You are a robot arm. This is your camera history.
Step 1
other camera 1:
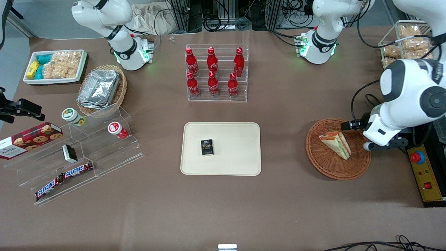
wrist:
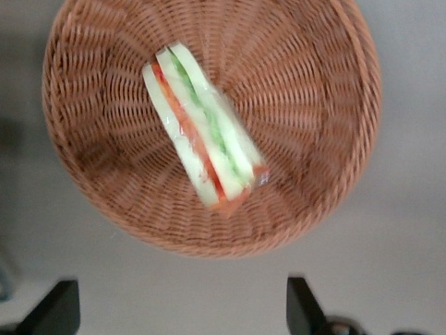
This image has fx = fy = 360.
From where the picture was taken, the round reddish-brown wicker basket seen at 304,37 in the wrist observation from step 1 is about 32 centimetres away.
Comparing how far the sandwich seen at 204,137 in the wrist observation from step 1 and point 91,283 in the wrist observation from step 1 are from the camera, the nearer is the sandwich seen at 204,137 in the wrist observation from step 1.
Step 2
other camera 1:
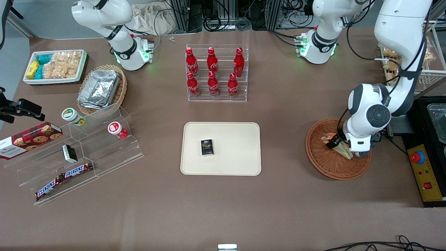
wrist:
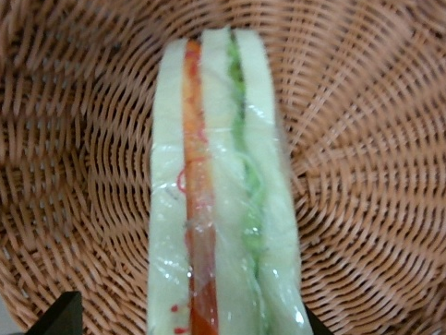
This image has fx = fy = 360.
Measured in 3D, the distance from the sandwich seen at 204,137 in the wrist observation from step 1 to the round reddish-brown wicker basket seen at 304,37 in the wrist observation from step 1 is 14 centimetres.
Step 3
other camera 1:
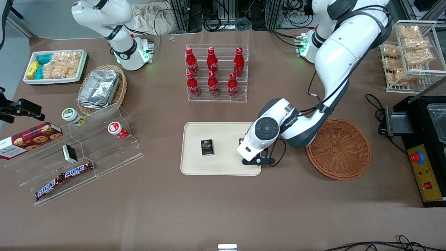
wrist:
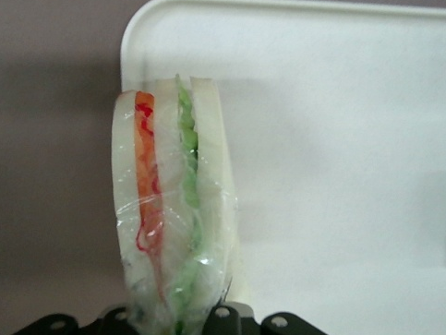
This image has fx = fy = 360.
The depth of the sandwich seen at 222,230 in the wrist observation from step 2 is 12 centimetres.
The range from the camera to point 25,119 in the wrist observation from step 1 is 37 centimetres.
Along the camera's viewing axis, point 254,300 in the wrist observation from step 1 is 45 centimetres out.
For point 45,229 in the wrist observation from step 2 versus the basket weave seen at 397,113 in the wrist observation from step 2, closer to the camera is the basket weave seen at 397,113 in the wrist observation from step 2.
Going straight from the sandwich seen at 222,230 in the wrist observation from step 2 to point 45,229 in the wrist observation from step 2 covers 13 centimetres.
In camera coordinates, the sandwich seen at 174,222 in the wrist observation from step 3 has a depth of 12 centimetres.
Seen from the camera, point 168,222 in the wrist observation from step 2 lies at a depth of 12 centimetres.
